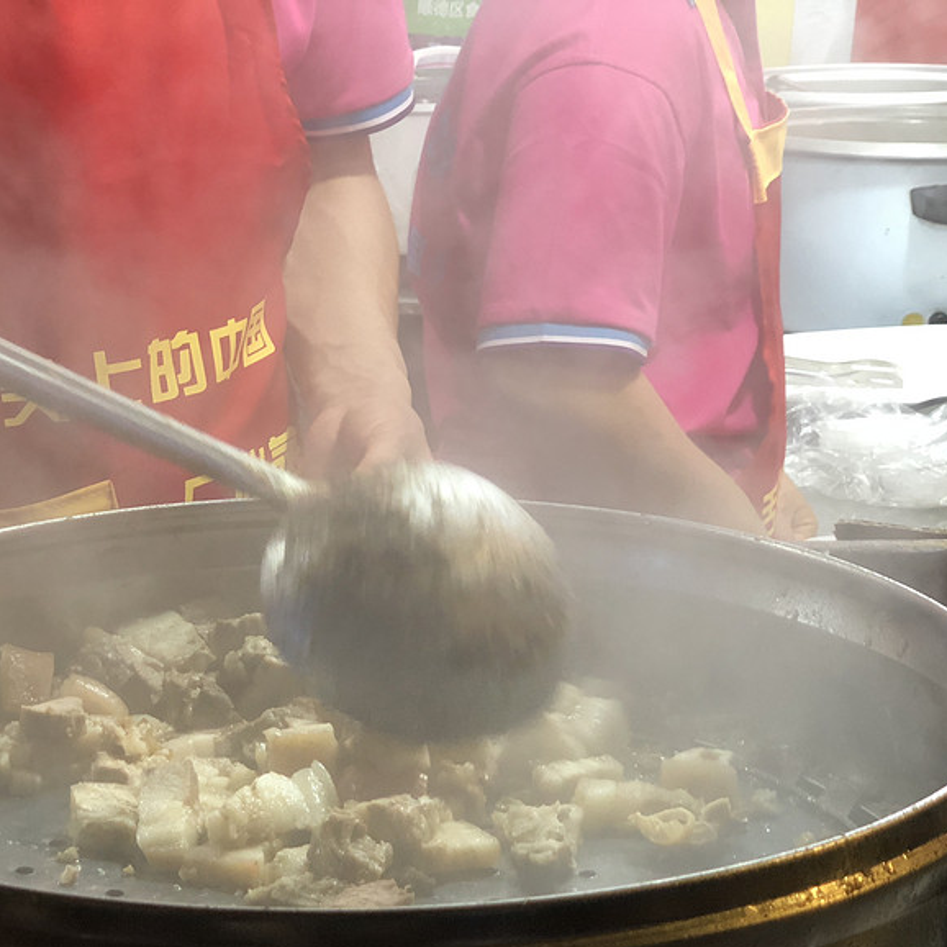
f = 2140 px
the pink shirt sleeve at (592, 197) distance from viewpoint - 150 cm
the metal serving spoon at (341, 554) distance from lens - 110 cm
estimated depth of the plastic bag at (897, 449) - 189 cm
